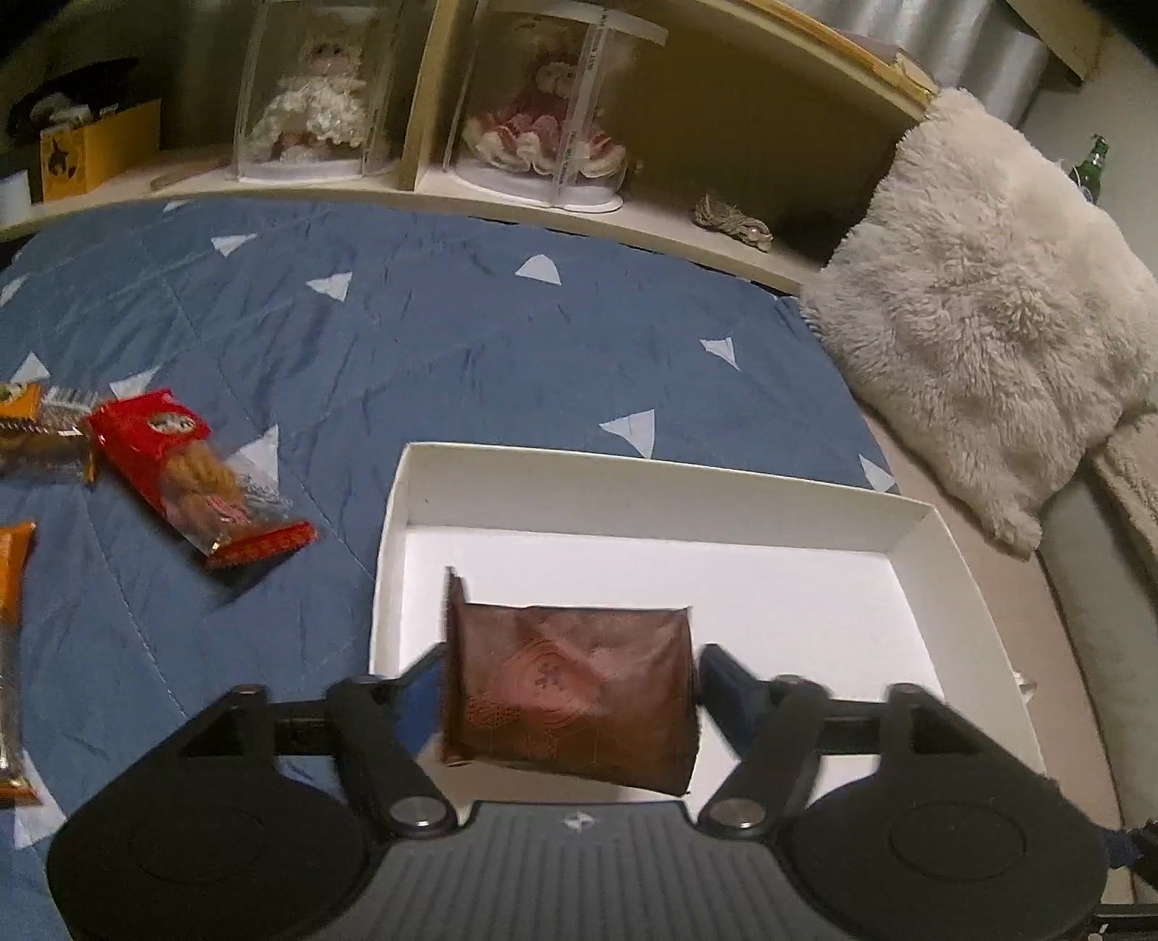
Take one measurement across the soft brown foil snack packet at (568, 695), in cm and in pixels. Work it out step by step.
Actual span ≈ 4.6 cm
Edge pixels: (557, 774), (581, 607)
Span in the image = √((581 - 557)² + (774 - 607)²) = 169 px
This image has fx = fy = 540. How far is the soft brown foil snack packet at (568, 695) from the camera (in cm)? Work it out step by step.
Distance = focal length · actual span / span in the image = 540 · 4.6 / 169 = 14.7 cm
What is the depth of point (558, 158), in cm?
42.8
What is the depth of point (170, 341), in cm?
24.4
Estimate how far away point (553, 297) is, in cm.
37.6
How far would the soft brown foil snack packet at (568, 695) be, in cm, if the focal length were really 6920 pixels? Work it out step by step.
Distance = focal length · actual span / span in the image = 6920 · 4.6 / 169 = 188.4 cm
